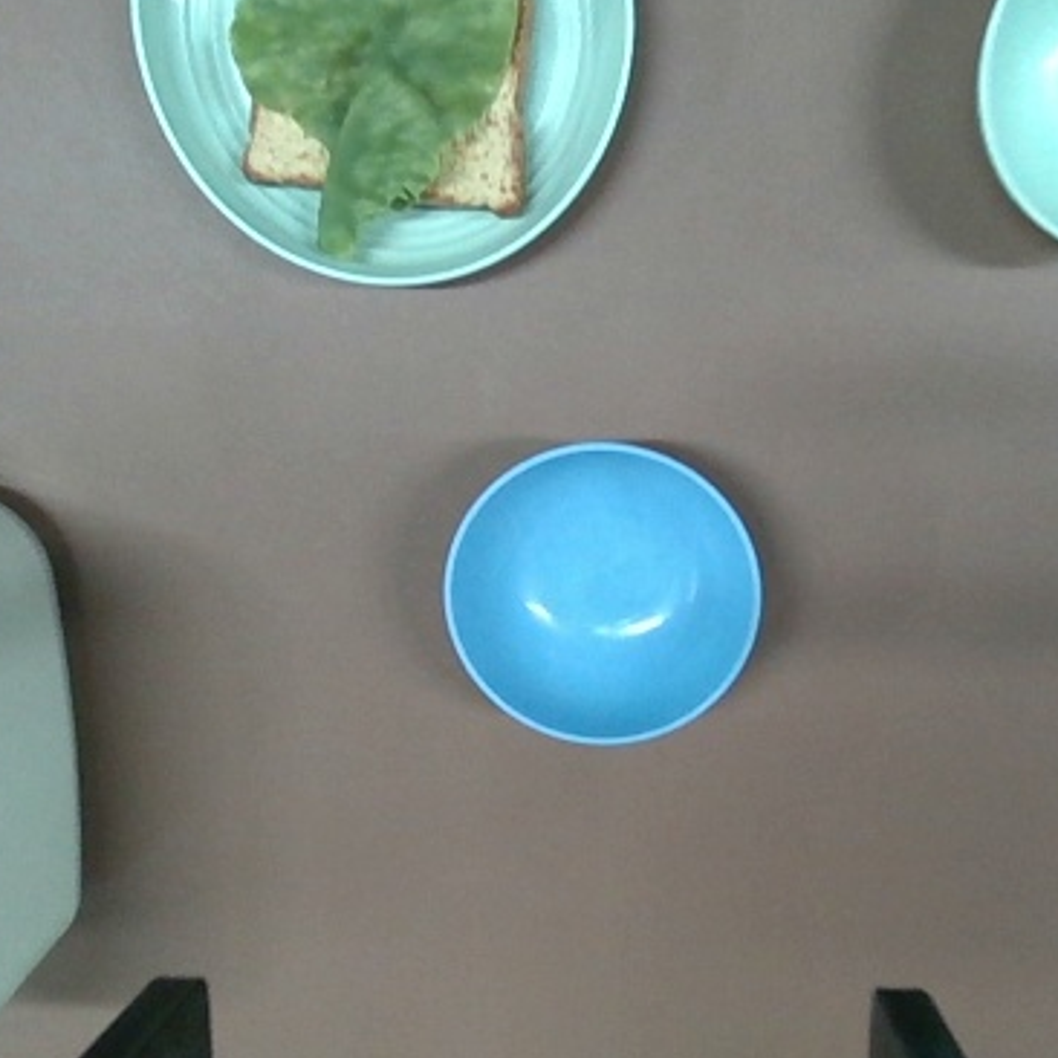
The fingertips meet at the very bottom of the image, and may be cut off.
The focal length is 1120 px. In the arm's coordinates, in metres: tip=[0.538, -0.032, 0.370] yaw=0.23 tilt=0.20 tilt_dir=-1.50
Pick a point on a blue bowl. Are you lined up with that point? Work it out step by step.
Blue bowl: pixel (599, 591)
Going straight down, the gripper lands at: (613, 539)
Offset right in the image ~ -0.007 m
Offset up in the image ~ -0.024 m
Image right, in the arm's axes = (cos(yaw), sin(yaw)) = (cos(0.23), sin(0.23)) = (0.974, 0.228)
Image up, in the arm's axes = (-sin(yaw), cos(yaw)) = (-0.228, 0.974)
Move = offset right * image right + offset up * image up = -0.007 * (0.974, 0.228) + (-0.024) * (-0.228, 0.974) = (-0.001, -0.025) m
New position = tip + move = (0.538, -0.032) + (-0.001, -0.025) = (0.537, -0.057) m
Distance to move = sqrt((-0.001)**2 + (-0.025)**2) = 0.025 m
Lined up (within 0.02 m)? 0.025 >= 0.02, so no
